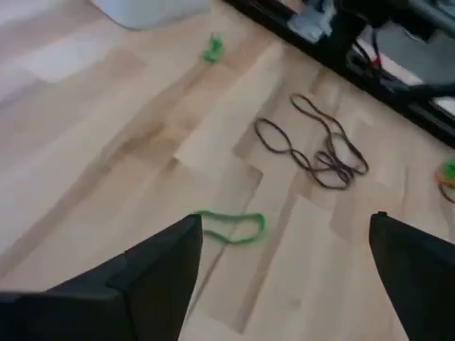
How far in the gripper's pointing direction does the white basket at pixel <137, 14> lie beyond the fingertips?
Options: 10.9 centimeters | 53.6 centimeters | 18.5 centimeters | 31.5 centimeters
31.5 centimeters
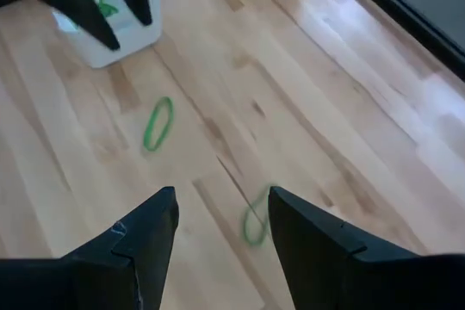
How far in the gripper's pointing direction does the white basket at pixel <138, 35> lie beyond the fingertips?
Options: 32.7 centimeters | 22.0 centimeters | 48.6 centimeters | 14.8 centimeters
32.7 centimeters
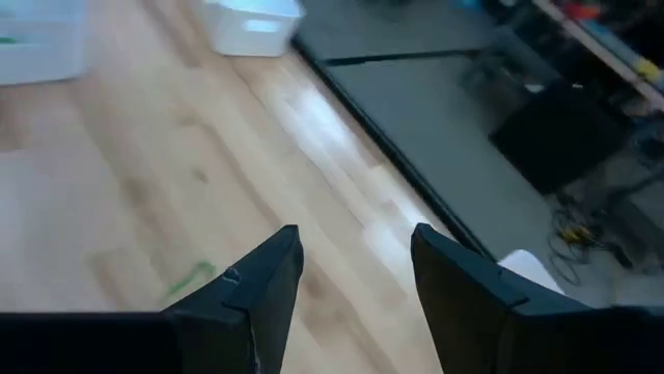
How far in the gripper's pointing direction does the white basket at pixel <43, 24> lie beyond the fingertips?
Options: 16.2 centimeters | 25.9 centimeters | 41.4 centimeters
25.9 centimeters
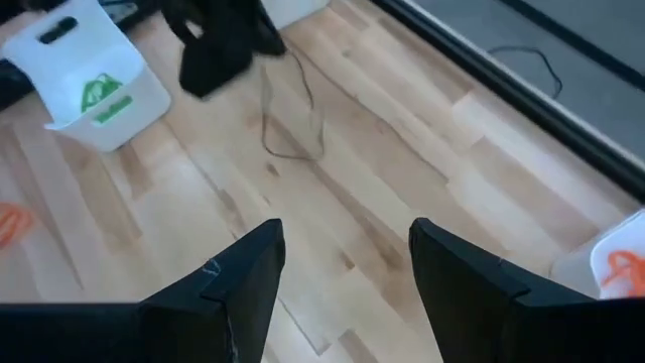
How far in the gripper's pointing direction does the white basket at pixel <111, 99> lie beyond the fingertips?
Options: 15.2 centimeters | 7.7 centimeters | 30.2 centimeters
30.2 centimeters
